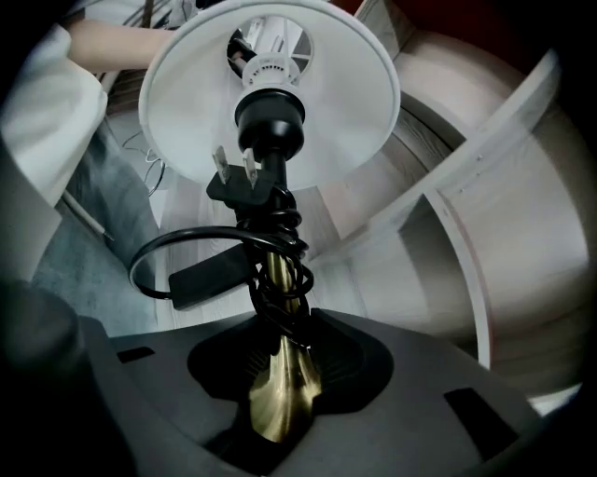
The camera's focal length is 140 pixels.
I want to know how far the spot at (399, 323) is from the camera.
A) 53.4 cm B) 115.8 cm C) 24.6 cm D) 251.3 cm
C
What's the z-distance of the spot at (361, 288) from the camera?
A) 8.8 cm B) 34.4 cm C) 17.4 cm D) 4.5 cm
B
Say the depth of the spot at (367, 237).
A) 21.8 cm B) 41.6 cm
A
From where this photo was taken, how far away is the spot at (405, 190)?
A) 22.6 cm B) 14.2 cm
A
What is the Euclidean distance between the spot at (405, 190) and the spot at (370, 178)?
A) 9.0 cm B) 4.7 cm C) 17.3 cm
A
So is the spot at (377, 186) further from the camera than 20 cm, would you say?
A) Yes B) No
A
